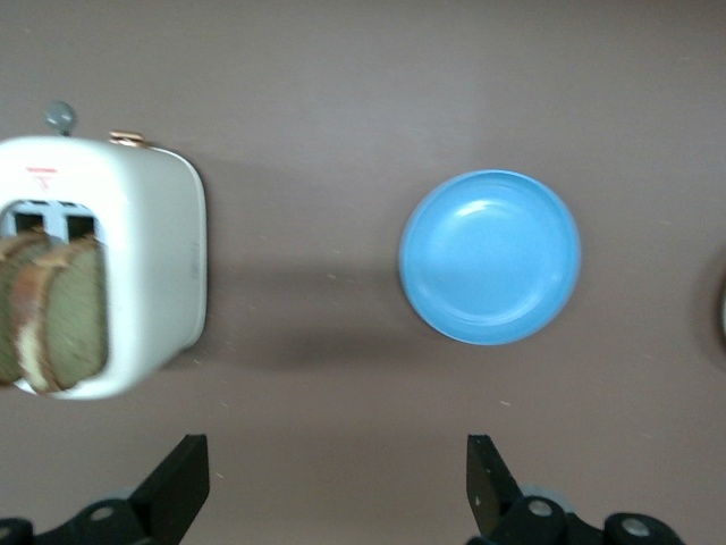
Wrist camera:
[request] Find the depth of the white toaster at (148, 261). Tell me briefly.
[reply] Approximately 37.8 cm.
[request] Depth to the blue plate at (491, 257), please. Tell me briefly.
[reply] Roughly 51.1 cm from the viewpoint.
[request] Could you tell me how far apart the white toaster at (148, 261) and the blue plate at (491, 257) really are? Answer in a sentence.
[reply] They're about 36.0 cm apart.
[request] Depth of the surface at (34, 409) from the viewer? Tell me briefly.
[reply] Approximately 55.8 cm.
[request] What distance is the surface at (132, 245) from the camera at? Tell me briefly.
[reply] Close to 36.2 cm.
[request] Distance from camera to the surface at (201, 495): does it exceed 10 cm?
[reply] Yes
[request] Camera distance of the surface at (495, 483)? Tell me briefly.
[reply] 11.7 cm from the camera.
[request] What's the distance to the surface at (214, 367) from the camera position? Answer in a sentence.
[reply] That's 54.6 cm.
